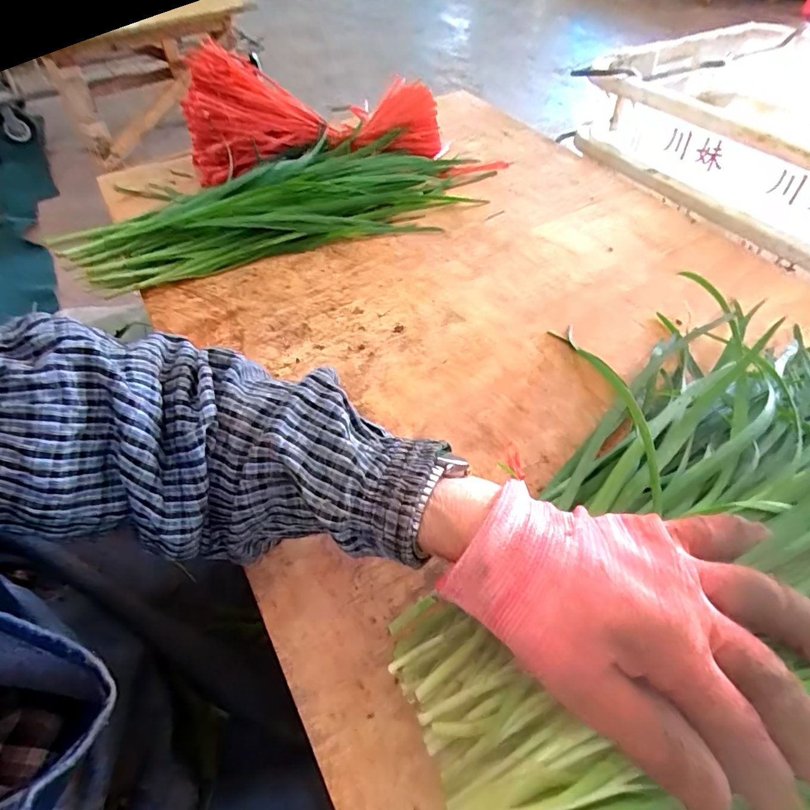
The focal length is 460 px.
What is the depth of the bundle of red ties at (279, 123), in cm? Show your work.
Endpoints: (186, 121), (429, 89)
Actual span ≈ 30.4 cm
Span in the image = √((429 − 186)² + (121 − 89)²) = 245 px
Depth = focal length × actual span / span in the image = 460 × 30.4 / 245 = 57.1 cm
